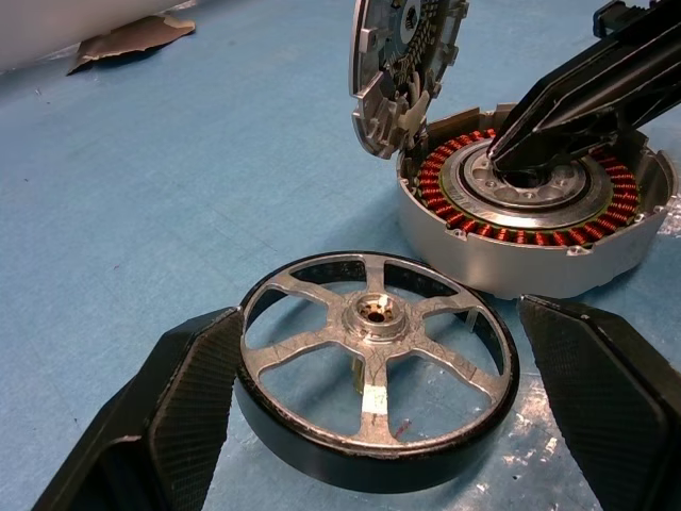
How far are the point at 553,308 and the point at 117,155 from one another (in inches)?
10.18

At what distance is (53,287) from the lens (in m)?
0.18

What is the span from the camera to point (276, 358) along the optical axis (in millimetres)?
108

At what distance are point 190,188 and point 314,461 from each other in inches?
6.54

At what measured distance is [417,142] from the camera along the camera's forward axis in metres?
0.17

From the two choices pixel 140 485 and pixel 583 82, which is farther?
pixel 583 82

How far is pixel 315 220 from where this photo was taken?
7.52 inches

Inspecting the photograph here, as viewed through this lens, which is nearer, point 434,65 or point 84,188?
point 434,65

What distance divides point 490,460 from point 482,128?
0.14 meters

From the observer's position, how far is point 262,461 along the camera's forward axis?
4.79 inches

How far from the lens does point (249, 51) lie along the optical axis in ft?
1.14

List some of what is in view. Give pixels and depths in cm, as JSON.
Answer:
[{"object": "motor housing", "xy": [511, 262], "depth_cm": 13.1}, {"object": "spoked rotor", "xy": [375, 367], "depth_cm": 10.8}]

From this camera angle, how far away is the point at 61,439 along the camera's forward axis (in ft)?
0.45

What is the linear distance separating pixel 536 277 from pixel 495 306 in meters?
0.02

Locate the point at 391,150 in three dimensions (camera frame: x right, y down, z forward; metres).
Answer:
(0.018, -0.040, 0.152)

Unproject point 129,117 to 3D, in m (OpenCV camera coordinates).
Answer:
(-0.149, -0.102, 0.292)

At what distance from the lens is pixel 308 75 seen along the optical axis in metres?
0.30

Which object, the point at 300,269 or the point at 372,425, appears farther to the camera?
the point at 300,269
